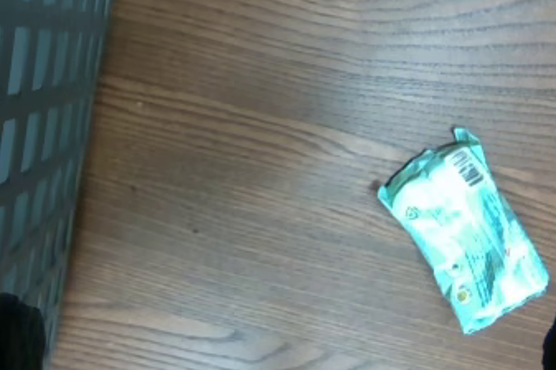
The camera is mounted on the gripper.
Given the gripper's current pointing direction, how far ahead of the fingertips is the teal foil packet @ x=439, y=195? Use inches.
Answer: 9.2 in
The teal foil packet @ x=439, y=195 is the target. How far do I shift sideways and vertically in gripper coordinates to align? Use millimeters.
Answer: 100 mm right and 119 mm down
